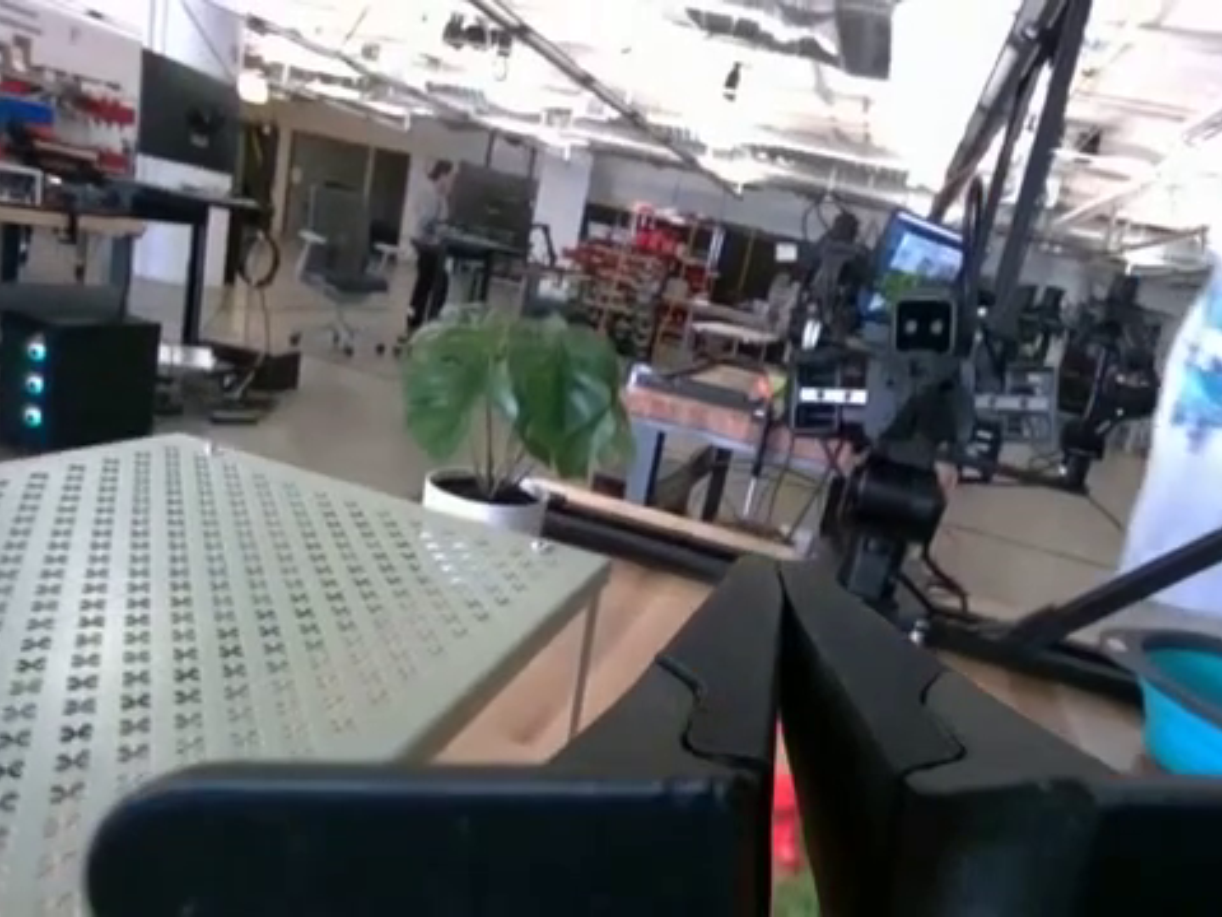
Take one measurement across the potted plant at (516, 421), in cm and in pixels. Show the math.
Real span ≈ 15.3 cm
Endpoints: (408, 421), (627, 421)
Apparent span = 627 - 408 = 219 px
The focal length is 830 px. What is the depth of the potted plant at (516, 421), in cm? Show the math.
Depth = focal length * real span / apparent span = 830 * 15.3 / 219 = 58.0 cm
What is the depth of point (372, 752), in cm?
21.3
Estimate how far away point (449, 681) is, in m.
0.253
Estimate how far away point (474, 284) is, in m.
5.276
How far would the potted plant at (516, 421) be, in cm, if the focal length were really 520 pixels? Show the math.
Depth = focal length * real span / apparent span = 520 * 15.3 / 219 = 36.3 cm
